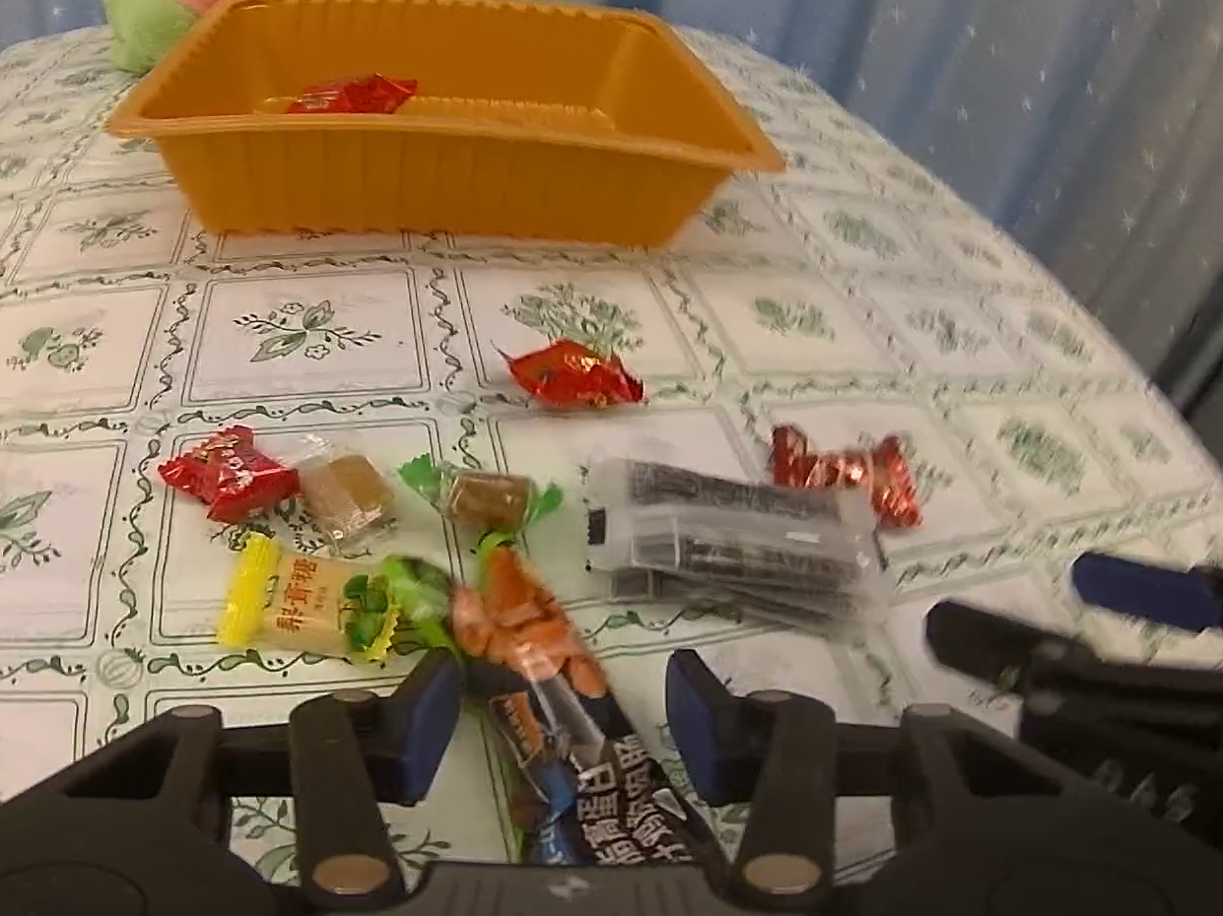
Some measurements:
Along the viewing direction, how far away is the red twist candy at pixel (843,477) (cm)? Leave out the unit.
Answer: 22.2
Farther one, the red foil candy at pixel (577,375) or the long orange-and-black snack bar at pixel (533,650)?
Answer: red foil candy
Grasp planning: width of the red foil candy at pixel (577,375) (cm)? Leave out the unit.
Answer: 2.3
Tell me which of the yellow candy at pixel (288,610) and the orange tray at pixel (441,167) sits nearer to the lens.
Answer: yellow candy
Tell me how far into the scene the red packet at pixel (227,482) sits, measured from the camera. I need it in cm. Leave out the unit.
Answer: 17.8
